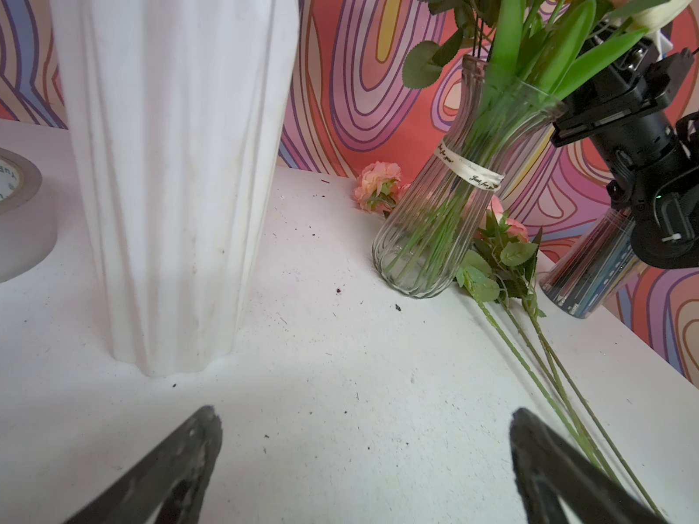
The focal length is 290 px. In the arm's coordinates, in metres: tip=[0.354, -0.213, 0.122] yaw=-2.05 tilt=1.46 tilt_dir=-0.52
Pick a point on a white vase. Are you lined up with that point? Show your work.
White vase: pixel (175, 73)
Spot straight below the gripper: below the picture
Offset right in the picture ~ -0.088 m
Offset up in the picture ~ 0.055 m
Picture right, in the arm's axes = (cos(yaw), sin(yaw)) = (cos(-2.05), sin(-2.05)) = (-0.461, -0.887)
Picture up, in the arm's axes = (-sin(yaw), cos(yaw)) = (0.887, -0.461)
Move = offset right * picture right + offset up * picture up = -0.088 * (-0.461, -0.887) + 0.055 * (0.887, -0.461) = (0.089, 0.053) m
Goal = tip + move = (0.354, -0.213) + (0.089, 0.053) = (0.443, -0.160) m
Distance to move = sqrt(0.089**2 + 0.053**2) = 0.104 m
Lined up (within 0.02 m)? 0.104 >= 0.02, so no
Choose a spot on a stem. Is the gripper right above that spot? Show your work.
Stem: pixel (548, 348)
Spot straight below the gripper: below the picture
Offset right in the picture ~ 0.271 m
Offset up in the picture ~ 0.178 m
Picture right, in the arm's axes = (cos(yaw), sin(yaw)) = (cos(-2.05), sin(-2.05)) = (-0.461, -0.887)
Picture up, in the arm's axes = (-sin(yaw), cos(yaw)) = (0.887, -0.461)
Move = offset right * picture right + offset up * picture up = 0.271 * (-0.461, -0.887) + 0.178 * (0.887, -0.461) = (0.033, -0.322) m
Goal = tip + move = (0.354, -0.213) + (0.033, -0.322) = (0.387, -0.535) m
Distance to move = sqrt(0.033**2 + (-0.322)**2) = 0.324 m
Lined up (within 0.02 m)? 0.324 >= 0.02, so no
